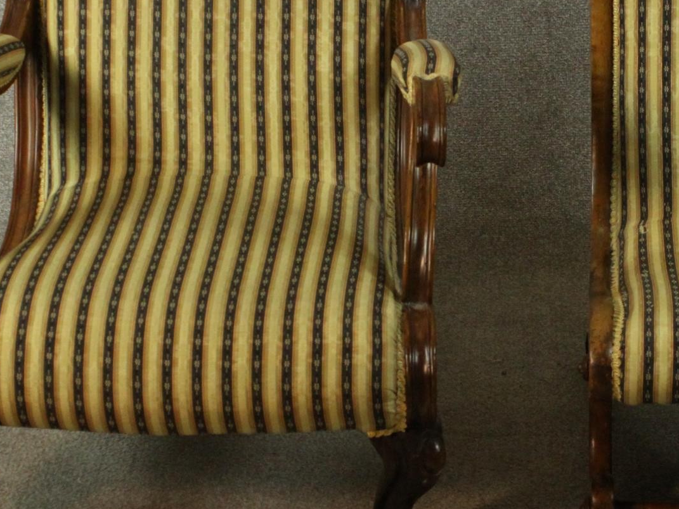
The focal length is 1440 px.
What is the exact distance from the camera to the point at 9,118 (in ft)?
10.2

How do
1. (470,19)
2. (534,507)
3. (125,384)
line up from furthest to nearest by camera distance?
(470,19)
(534,507)
(125,384)

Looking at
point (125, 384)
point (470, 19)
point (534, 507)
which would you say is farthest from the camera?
point (470, 19)

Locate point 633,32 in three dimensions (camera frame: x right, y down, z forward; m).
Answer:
(0.45, -0.34, 2.16)

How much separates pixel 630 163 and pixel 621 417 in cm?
47

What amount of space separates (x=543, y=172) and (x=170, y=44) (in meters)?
1.08

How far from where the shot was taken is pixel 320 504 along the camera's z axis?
2196 millimetres

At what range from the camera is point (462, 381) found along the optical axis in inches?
100

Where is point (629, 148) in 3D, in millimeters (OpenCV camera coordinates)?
(450, -163, 2197)

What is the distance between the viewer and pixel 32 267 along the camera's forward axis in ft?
6.31

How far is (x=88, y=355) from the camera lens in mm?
1821

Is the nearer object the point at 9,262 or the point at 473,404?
the point at 9,262

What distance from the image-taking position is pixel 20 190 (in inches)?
88.0

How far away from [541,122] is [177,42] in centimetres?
103

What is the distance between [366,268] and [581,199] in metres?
1.20

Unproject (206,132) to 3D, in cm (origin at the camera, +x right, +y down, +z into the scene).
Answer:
(-20, -19, 221)

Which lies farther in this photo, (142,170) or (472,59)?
(472,59)

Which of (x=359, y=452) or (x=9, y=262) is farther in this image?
(x=359, y=452)

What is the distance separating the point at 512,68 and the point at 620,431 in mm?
887

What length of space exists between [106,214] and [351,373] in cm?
47

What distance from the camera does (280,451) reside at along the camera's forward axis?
2352 mm

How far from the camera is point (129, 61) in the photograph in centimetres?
220

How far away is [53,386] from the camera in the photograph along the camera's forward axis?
183cm
